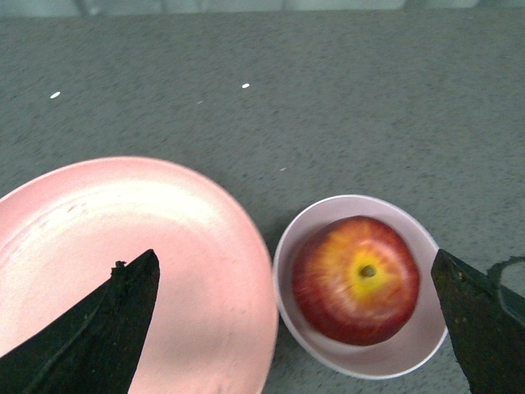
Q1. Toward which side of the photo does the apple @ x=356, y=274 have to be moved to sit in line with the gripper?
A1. left

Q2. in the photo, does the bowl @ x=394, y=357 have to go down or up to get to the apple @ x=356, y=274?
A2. up

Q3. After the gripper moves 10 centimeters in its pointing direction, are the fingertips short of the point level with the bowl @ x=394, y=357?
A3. no

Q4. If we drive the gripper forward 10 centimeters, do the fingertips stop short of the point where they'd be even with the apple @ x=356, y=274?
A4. no

